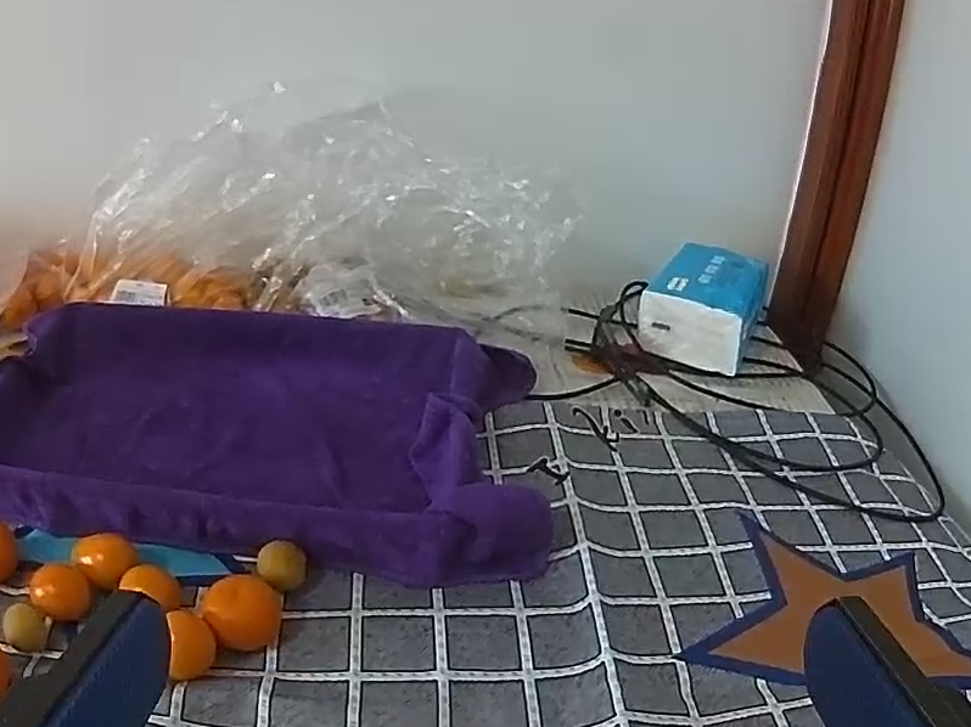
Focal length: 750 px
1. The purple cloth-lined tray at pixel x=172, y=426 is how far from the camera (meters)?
0.479 m.
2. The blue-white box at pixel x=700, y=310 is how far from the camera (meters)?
0.586 m.
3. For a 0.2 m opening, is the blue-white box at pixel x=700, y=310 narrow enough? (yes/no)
Yes.
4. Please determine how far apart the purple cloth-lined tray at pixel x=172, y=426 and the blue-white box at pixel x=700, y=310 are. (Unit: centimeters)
41.0 cm.
